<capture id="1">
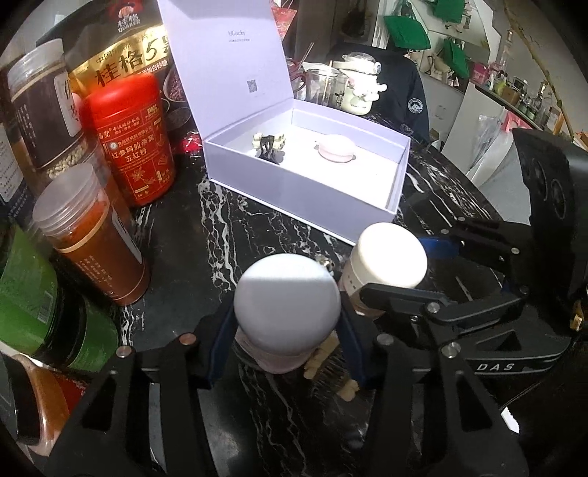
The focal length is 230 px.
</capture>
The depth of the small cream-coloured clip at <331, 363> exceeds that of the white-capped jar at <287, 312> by 3.7 cm.
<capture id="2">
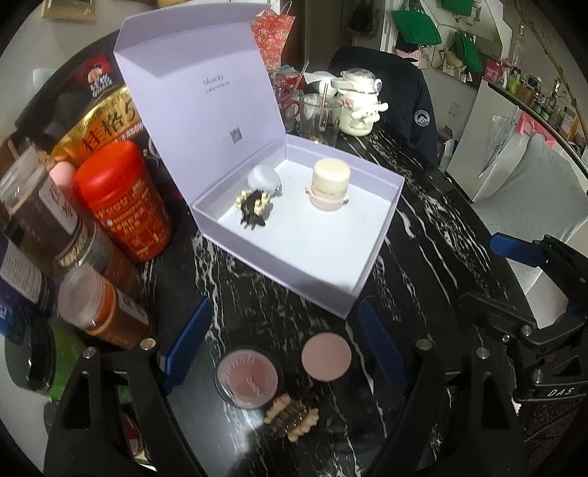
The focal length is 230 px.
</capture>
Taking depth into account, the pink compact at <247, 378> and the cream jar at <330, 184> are 25.1 cm apart.
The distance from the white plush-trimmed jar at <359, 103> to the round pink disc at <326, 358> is 47.9 cm.
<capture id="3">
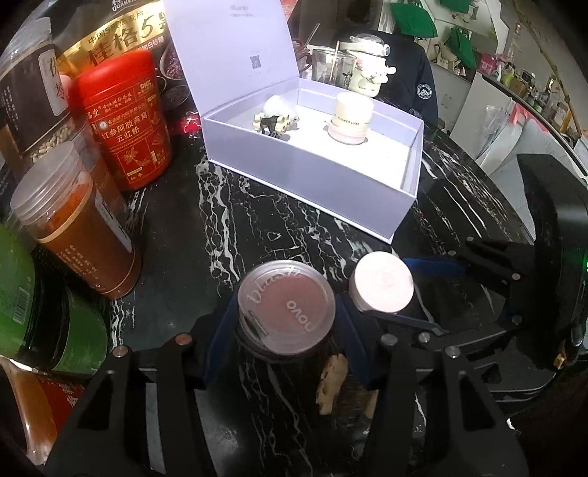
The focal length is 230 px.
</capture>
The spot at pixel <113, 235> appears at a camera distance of 12.5 cm.
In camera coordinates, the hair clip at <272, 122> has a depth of 22.9 cm.
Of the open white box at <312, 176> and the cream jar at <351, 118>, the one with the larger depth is the cream jar.
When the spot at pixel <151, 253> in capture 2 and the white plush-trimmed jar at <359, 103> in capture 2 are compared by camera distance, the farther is the white plush-trimmed jar at <359, 103> in capture 2.
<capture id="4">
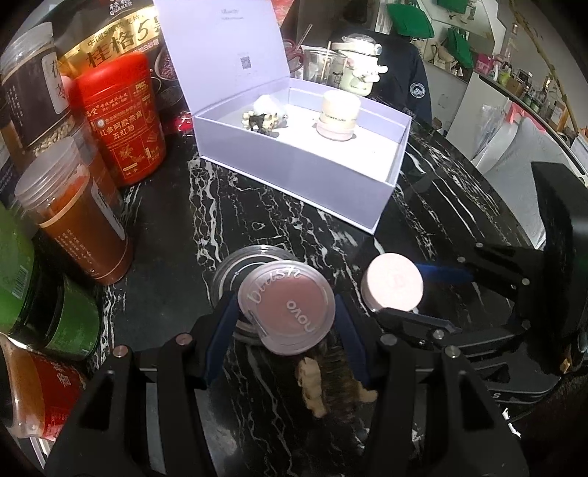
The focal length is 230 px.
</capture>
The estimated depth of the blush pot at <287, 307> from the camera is 11.7 cm.
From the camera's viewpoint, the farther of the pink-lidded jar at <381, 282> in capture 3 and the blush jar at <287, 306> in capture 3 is the pink-lidded jar.
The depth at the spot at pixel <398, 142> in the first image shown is 32.3 cm.
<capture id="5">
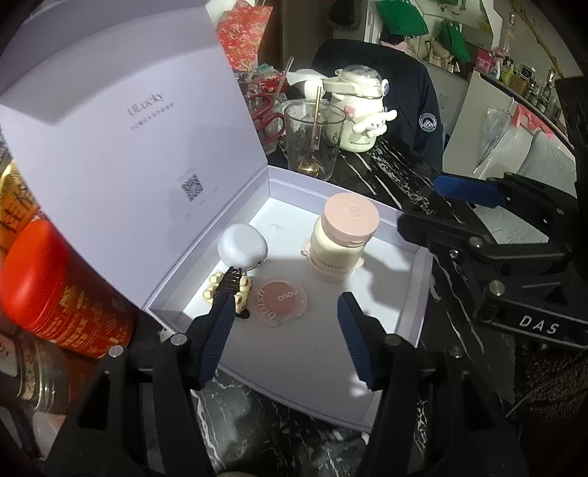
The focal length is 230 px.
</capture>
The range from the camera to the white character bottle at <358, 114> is 32.6 cm.
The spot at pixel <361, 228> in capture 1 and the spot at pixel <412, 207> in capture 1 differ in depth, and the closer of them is the spot at pixel <361, 228> in capture 1.
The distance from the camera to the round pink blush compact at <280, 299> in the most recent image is 22.2 cm.
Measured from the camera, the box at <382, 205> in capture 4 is 18.0 cm away.
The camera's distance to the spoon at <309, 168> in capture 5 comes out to 31.8 cm.
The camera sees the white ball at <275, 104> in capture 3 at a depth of 26.3 cm.
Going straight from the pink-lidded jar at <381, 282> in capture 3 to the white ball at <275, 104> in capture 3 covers 25.0 cm.
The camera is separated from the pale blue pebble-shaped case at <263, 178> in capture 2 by 31.9 cm.
